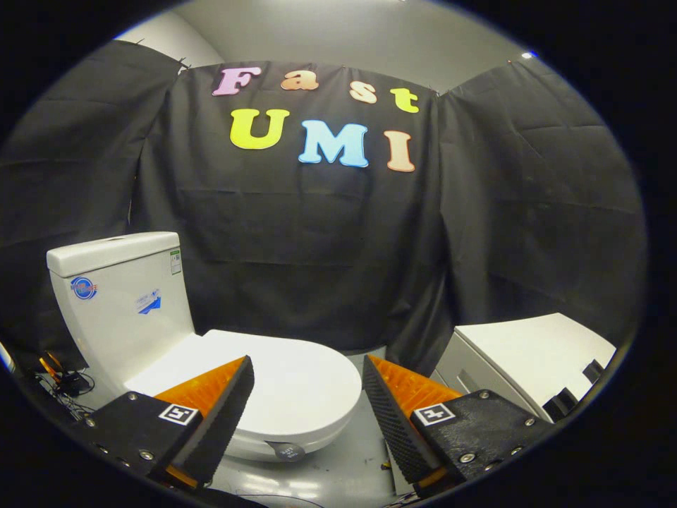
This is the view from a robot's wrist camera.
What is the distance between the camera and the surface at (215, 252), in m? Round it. It's about 0.99 m away.
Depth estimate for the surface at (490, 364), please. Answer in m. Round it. The surface at (490, 364) sits about 0.25 m away.
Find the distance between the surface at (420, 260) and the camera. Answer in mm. Somewhere near 1190 mm.
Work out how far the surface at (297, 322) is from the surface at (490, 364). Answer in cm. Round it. About 100 cm, straight-line.
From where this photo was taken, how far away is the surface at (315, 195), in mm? Depth: 1073 mm.
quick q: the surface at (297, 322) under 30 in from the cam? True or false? false
